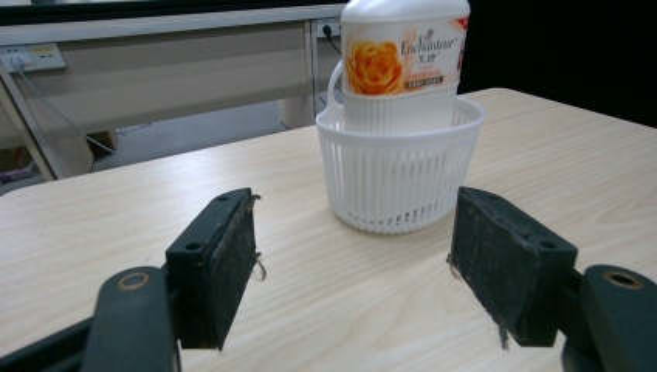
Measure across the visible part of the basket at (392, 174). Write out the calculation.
Actual size ≈ 11.9 cm
Edges: (326, 173), (468, 163)
Size in pixels = √((468 − 326)² + (173 − 163)²) = 142 px
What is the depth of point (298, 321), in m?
0.227
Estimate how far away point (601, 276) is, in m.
0.062
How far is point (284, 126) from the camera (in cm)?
225.6
